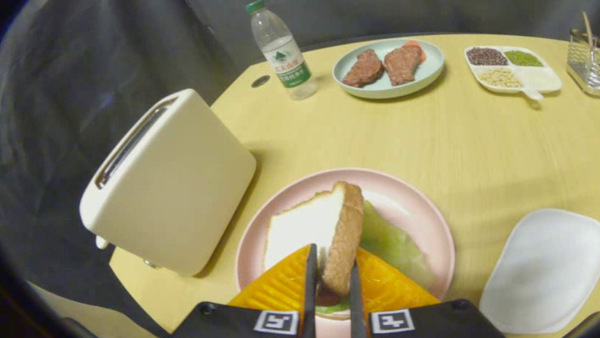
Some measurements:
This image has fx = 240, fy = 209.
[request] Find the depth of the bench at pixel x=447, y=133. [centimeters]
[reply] 26.1 cm
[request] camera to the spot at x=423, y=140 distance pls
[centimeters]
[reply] 27.2 cm
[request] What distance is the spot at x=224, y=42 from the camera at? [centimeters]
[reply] 72.1 cm
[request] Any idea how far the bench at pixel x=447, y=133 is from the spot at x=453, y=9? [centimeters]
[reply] 46.0 cm
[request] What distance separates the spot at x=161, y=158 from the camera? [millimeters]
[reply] 222 mm
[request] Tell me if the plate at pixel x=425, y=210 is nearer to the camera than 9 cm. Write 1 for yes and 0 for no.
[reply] 0
